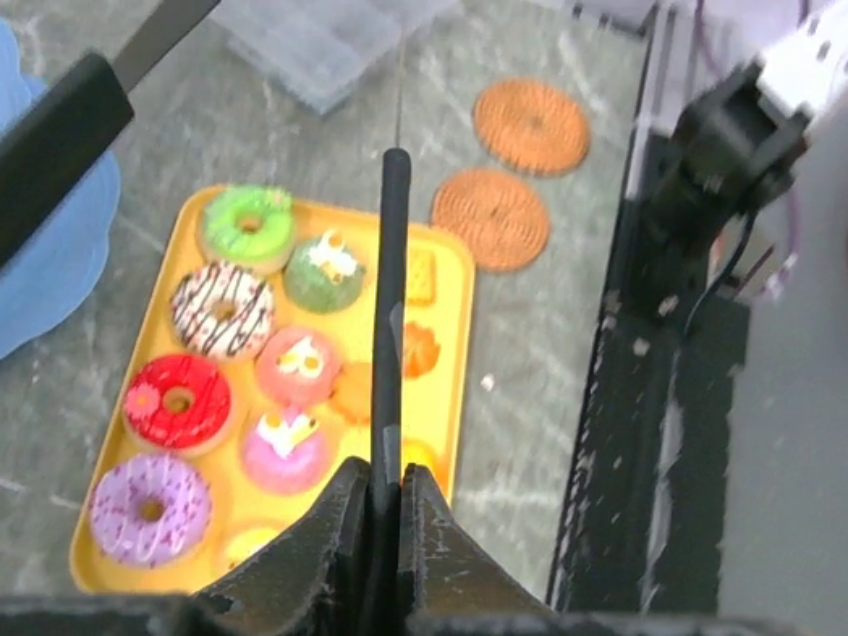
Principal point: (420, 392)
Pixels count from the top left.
pos of the green doughnut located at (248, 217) relative to cam, x right, y down, z forward, in mm
(-123, -125, 500)
Compute the position of the green cupcake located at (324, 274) relative to the camera in mm. Axis convention: x right, y down, z forward.
(-67, -82, 484)
